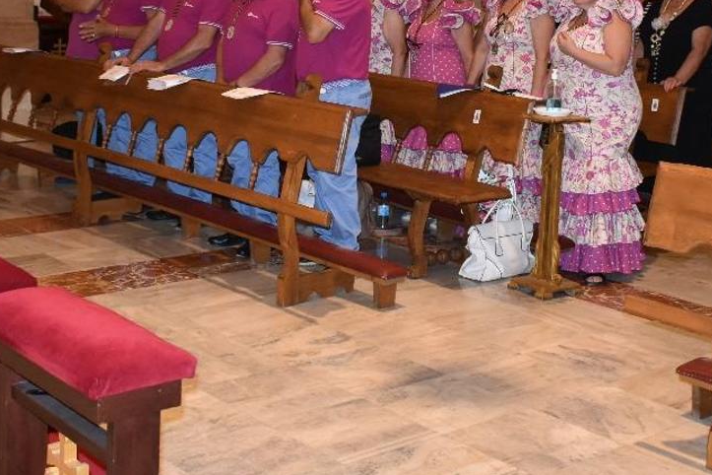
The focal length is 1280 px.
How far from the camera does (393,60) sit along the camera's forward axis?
7.73 metres

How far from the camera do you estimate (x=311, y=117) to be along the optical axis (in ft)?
18.7

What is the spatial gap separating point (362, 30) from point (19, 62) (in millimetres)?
2863

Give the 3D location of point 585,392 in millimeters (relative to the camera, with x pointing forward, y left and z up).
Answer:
(4856, -857, -577)

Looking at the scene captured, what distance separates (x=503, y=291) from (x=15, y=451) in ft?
12.7

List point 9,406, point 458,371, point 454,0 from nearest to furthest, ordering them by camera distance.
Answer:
point 9,406 < point 458,371 < point 454,0

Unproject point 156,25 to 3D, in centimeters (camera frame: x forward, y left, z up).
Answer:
(747, 118, 125)

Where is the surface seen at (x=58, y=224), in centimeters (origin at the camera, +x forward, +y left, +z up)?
(727, 169, 8)

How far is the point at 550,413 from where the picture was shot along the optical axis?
4625mm

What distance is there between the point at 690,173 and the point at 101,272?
3124 millimetres

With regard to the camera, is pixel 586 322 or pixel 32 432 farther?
pixel 586 322

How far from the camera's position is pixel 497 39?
22.6ft

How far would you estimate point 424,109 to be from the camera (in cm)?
677

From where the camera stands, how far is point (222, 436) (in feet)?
14.1

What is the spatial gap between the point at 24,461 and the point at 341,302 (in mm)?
3347

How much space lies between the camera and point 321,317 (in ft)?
18.6

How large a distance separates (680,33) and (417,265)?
226 cm

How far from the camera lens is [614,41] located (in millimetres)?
6013

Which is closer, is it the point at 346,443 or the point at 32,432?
the point at 32,432

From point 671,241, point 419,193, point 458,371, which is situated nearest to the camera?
point 671,241

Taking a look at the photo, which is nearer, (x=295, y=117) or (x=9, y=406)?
(x=9, y=406)

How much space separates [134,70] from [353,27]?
1.50 meters

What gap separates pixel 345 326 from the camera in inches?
219
